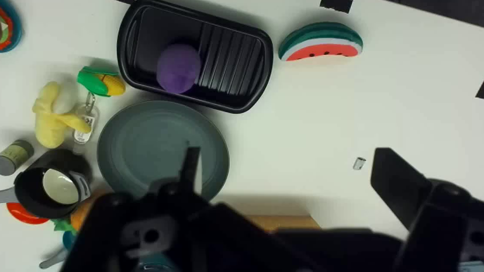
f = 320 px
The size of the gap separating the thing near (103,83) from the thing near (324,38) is 27.0 centimetres.
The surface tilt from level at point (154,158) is 2°.
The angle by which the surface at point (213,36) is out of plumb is 86°.
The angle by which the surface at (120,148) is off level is 25°.
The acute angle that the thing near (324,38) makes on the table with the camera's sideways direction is 5°.
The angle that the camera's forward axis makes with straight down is 28°.
